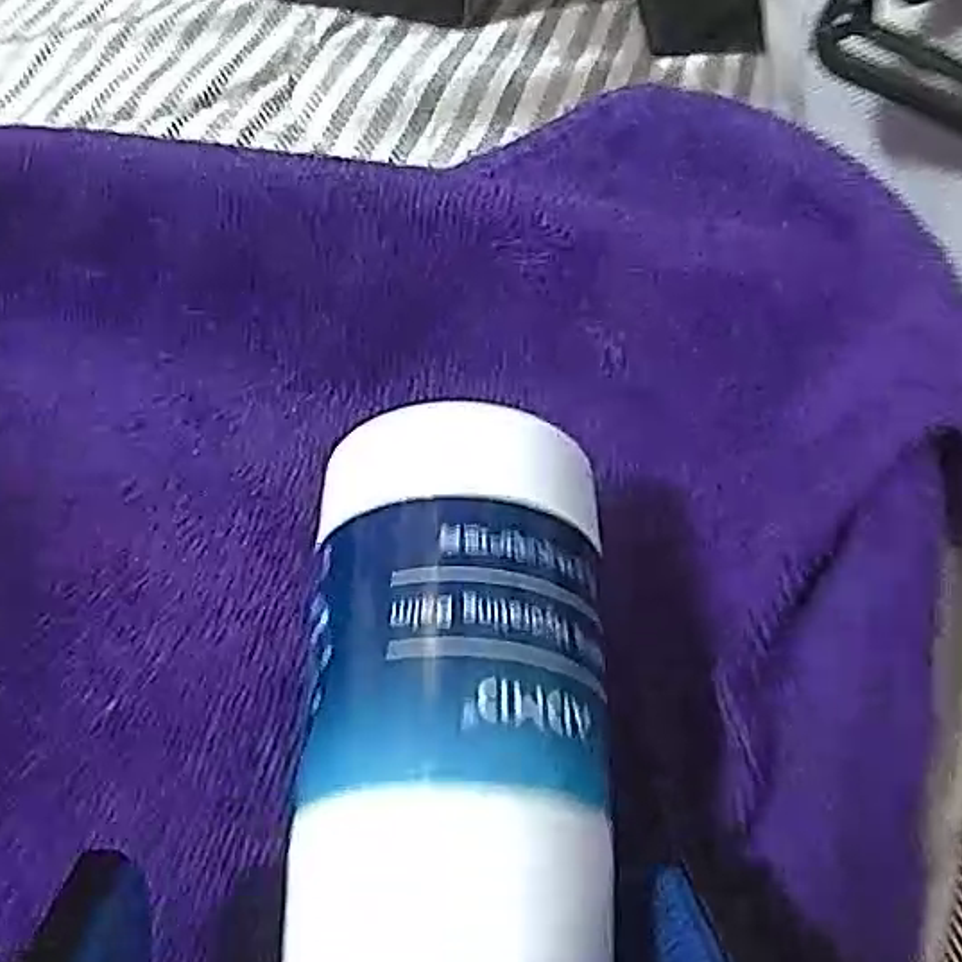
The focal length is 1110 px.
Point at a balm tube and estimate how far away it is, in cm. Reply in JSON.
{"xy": [452, 860], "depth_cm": 10.5}
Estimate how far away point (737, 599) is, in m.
0.147
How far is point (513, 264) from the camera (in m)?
0.152
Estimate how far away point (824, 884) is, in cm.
11.3
